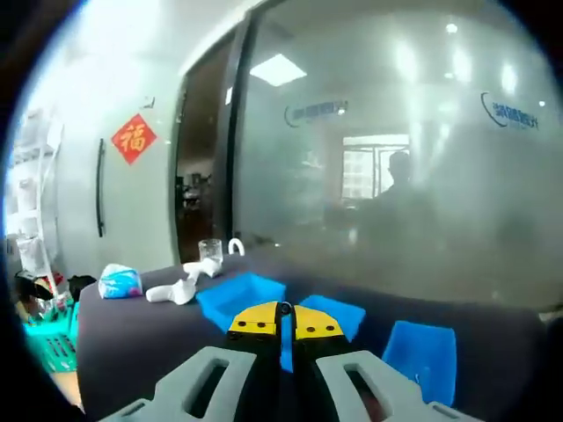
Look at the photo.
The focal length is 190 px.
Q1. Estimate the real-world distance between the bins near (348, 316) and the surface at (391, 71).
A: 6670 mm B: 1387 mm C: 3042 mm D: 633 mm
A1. D

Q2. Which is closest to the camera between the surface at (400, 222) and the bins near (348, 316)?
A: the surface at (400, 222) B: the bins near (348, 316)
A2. B

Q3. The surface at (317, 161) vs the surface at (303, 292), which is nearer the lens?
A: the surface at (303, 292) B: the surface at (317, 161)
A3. A

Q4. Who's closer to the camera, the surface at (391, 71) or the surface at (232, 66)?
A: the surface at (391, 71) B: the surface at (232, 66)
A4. A

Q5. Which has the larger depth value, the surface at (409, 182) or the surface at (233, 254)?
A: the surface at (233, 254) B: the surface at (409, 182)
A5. A

